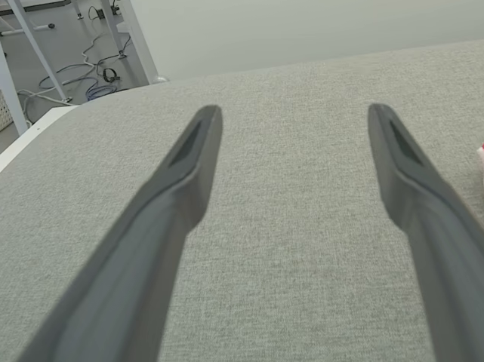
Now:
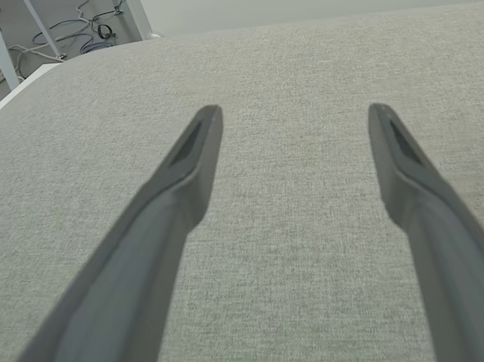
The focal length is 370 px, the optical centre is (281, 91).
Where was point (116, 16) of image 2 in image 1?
[120, 60]
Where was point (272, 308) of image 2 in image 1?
[278, 313]
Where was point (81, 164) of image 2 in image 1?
[103, 196]
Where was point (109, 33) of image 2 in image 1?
[113, 76]
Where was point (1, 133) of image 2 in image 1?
[27, 171]
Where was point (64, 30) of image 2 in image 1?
[70, 74]
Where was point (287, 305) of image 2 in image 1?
[290, 310]
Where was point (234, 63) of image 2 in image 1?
[238, 103]
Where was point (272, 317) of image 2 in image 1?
[277, 321]
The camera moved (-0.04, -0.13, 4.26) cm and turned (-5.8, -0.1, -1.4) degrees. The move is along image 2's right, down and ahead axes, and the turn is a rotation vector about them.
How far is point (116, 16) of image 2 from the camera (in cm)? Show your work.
In image 1: (120, 60)
Lens distortion: small
Corrected for the turn = (120, 60) rotated by (5.8, 0.1, 1.4) degrees = (120, 18)
Disparity in x = 120 - 116 = 4 px, too small to triangulate
Depth ≈ 167.7 cm
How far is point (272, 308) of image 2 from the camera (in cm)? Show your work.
In image 1: (278, 313)
Lens distortion: small
Corrected for the turn = (278, 313) rotated by (5.8, 0.1, 1.4) degrees = (274, 265)
Disparity in y = 265 - 308 = -43 px
Pixels from centre = 265 - 91 = 174 px
Depth = (focal length × move down - pixels from centre × move ahead) / disparity = (370 × (-0.13) - 174 × 4.26) / (-43) = (-48.1 - 741.24) / (-43) = -789.34 / (-43) = 18.4 cm
